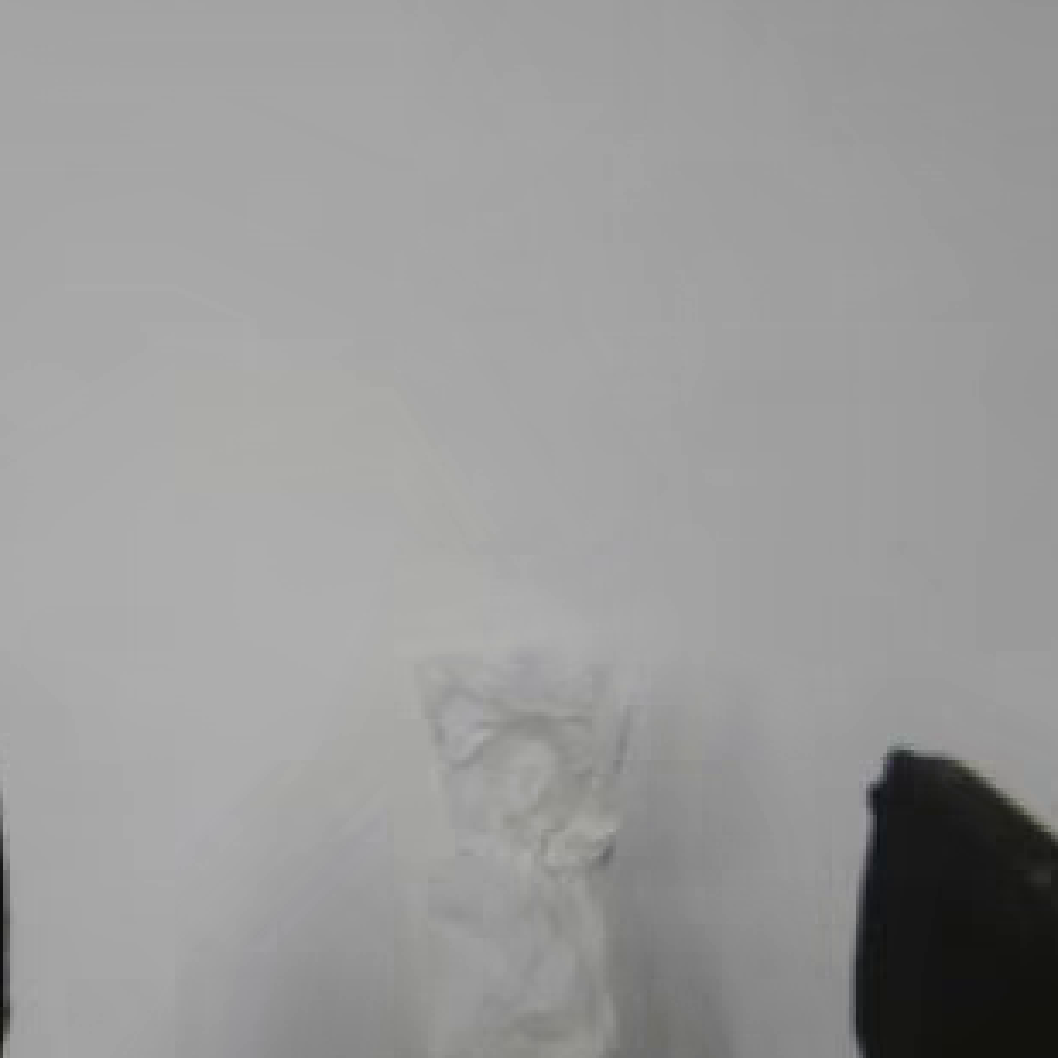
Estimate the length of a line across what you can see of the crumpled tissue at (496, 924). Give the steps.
Real size ≈ 3.7 cm
Edges: (426, 924), (607, 924)
Apparent size = 607 - 426 = 181 px
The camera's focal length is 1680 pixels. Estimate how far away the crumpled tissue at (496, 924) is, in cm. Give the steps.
Distance = focal length · real size / apparent size = 1680 · 3.7 / 181 = 34.3 cm
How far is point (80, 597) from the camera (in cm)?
37.7
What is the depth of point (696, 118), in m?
0.41
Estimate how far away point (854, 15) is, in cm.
42.3
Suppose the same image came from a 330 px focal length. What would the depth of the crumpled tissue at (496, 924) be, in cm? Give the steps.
Distance = focal length · real size / apparent size = 330 · 3.7 / 181 = 6.7 cm
